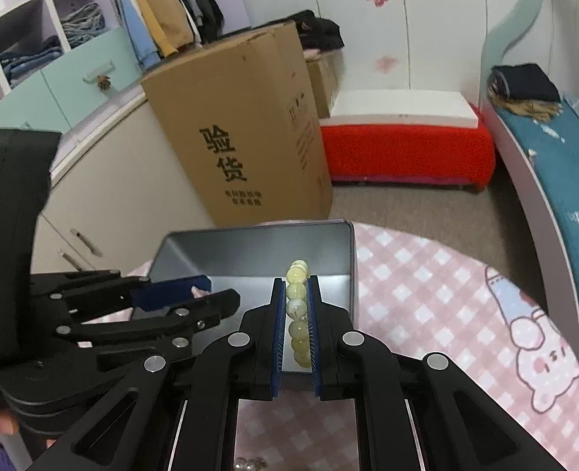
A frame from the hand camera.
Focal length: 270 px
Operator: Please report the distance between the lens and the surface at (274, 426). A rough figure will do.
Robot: The surface at (274, 426) lies at roughly 15cm from the camera.
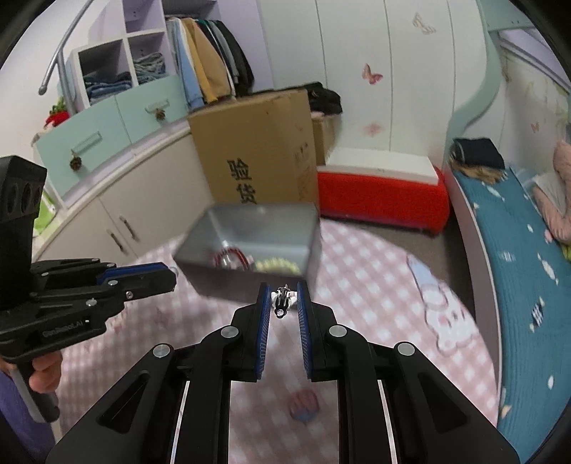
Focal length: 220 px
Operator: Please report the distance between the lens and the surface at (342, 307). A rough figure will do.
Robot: The surface at (342, 307) lies at roughly 21cm from the camera.
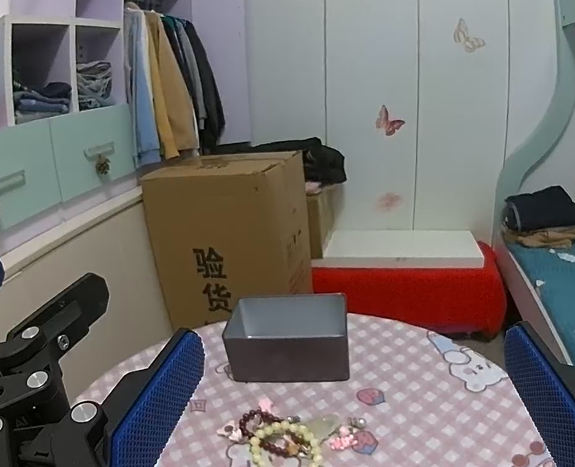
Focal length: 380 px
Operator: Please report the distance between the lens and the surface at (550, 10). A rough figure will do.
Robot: The surface at (550, 10) lies at roughly 113cm from the camera.
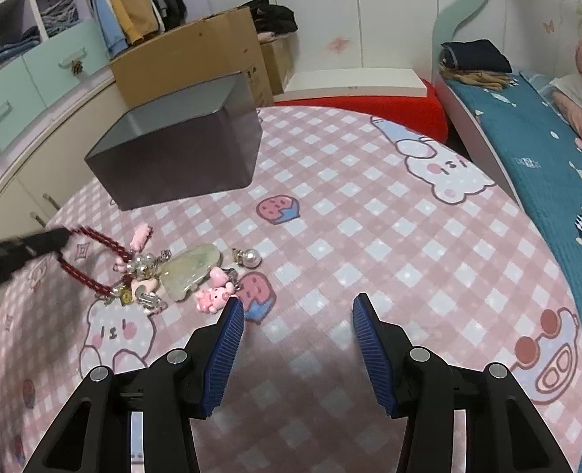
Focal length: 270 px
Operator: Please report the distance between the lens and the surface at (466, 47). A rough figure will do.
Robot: The surface at (466, 47) lies at roughly 81cm from the camera.
